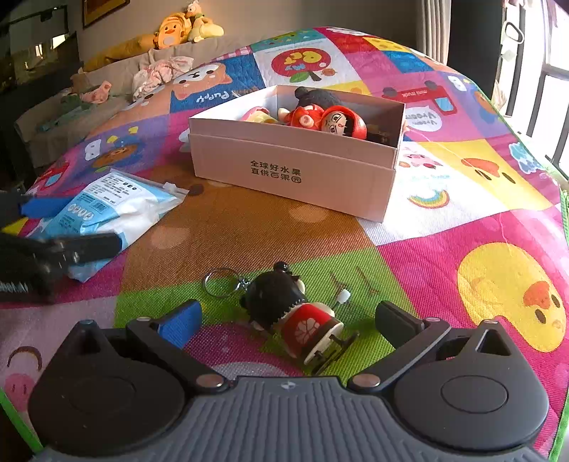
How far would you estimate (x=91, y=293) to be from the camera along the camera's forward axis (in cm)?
15.9

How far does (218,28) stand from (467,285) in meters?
1.609

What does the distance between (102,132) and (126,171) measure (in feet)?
0.721

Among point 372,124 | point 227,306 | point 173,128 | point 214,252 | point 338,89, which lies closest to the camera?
point 227,306

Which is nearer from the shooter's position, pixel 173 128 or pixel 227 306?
pixel 227 306

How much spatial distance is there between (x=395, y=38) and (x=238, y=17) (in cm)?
88.8

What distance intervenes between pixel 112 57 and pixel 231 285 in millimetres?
2116

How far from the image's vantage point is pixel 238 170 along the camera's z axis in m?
0.244

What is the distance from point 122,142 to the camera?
38.7 centimetres

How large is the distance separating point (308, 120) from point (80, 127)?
1.364 m

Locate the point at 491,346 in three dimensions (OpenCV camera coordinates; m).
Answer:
(0.072, 0.038, 0.067)

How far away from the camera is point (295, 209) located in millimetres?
231

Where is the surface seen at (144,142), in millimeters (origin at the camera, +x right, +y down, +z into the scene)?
(-241, -164, 379)

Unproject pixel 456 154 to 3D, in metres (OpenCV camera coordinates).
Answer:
(0.276, -0.139, 0.355)

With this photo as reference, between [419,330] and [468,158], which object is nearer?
[419,330]

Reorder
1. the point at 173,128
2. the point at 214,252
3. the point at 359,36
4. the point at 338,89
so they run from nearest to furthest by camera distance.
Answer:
the point at 214,252 < the point at 173,128 < the point at 338,89 < the point at 359,36

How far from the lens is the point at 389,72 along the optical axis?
0.461 metres

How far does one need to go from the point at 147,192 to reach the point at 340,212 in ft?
0.546

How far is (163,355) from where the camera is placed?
65 mm

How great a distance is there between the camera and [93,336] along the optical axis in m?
0.067

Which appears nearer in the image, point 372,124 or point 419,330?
point 419,330

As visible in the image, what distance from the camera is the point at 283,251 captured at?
19.4 centimetres

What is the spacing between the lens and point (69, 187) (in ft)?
0.930
